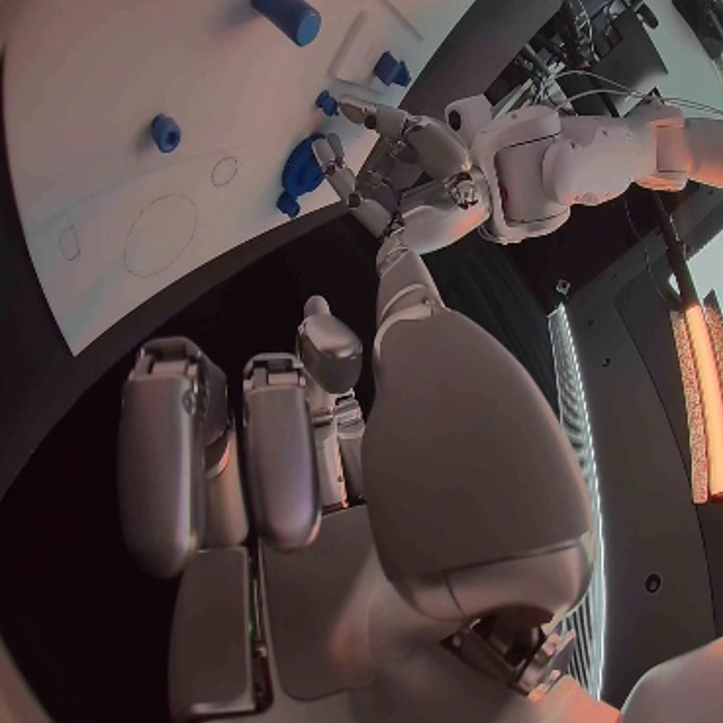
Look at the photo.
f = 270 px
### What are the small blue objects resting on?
The white table

### Which has more distance from the camera: pixel (575, 275) or pixel (569, 406)? Return JSON.
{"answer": "pixel (575, 275)"}

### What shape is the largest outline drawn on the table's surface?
A rounded oval or circle

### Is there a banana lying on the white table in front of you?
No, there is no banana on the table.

### what's the real distance the spot @ (292, 194) to pixel (569, 406)
Report lengths in feet. Roughly is fine. Return JSON.
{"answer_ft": 7}

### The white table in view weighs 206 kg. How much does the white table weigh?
206 kg

### Tell me by how much pixel (584, 265) is farther from the camera than the spot @ (292, 194). Report lengths in feet. Roughly is fine. Return JSON.
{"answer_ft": 6}

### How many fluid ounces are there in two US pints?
There are 32 US fluid ounces in two US pints.

